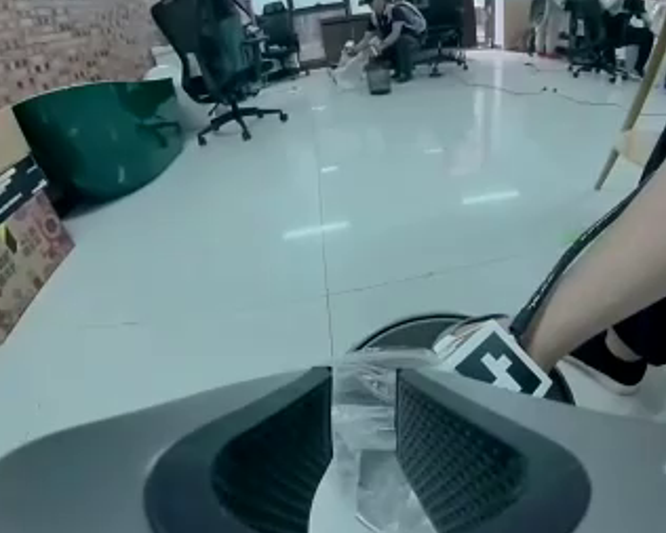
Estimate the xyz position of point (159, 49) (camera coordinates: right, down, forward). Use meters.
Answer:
(-1.824, -2.132, 2.584)

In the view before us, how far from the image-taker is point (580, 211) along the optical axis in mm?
892

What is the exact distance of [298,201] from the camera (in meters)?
1.237

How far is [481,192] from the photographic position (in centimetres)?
107.5

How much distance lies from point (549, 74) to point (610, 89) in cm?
69.8

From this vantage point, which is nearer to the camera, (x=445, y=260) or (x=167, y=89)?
(x=445, y=260)

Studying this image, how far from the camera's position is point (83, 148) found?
53.22 inches

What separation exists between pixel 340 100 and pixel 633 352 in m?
2.600

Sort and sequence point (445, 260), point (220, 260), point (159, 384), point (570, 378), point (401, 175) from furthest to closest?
1. point (401, 175)
2. point (220, 260)
3. point (445, 260)
4. point (159, 384)
5. point (570, 378)

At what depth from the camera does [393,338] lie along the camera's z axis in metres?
0.381

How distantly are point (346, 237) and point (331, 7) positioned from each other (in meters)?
4.447

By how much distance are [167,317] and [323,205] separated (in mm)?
657

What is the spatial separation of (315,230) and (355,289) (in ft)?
1.037

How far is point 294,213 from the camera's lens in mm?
1173

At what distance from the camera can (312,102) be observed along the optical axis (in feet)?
8.324

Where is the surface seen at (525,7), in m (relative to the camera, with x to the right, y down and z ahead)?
(2.861, -3.812, 3.289)

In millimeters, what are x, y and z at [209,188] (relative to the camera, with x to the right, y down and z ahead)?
(-609, -371, 1486)

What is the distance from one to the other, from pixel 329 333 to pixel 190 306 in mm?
425

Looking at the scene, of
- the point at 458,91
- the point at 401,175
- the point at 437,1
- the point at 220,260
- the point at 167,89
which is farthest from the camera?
the point at 437,1

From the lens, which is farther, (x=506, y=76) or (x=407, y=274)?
(x=506, y=76)

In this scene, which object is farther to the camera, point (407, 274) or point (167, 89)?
point (167, 89)

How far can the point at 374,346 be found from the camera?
1.228 ft

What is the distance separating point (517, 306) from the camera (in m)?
0.693
